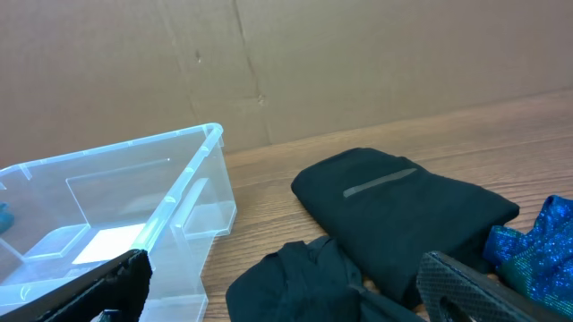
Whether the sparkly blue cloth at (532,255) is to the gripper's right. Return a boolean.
True
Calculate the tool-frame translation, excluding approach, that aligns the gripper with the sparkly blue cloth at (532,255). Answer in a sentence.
The sideways and vertical offset from the gripper's axis to the sparkly blue cloth at (532,255) is 19.0 cm right and 8.7 cm down.
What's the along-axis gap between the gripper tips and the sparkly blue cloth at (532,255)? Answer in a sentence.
The forward offset of the sparkly blue cloth at (532,255) from the gripper's fingertips along the gripper's axis is 10.0 cm.
